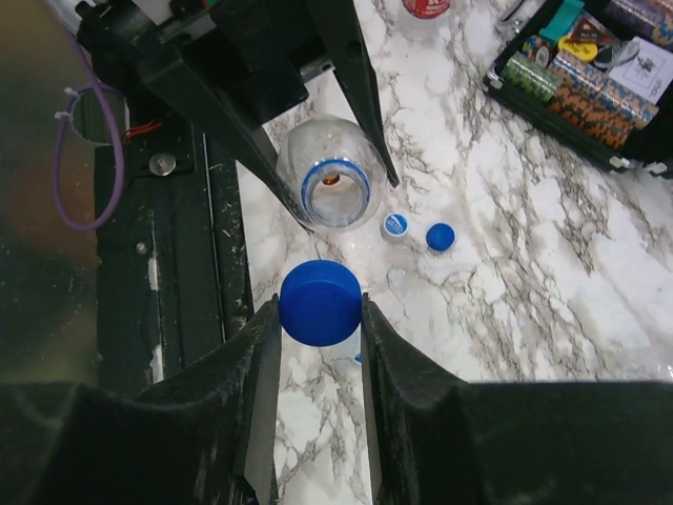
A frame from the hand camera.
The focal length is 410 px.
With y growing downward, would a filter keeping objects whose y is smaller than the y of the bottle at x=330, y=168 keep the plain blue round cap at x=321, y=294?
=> No
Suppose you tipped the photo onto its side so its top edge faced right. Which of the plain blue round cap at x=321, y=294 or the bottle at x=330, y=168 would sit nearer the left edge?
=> The plain blue round cap
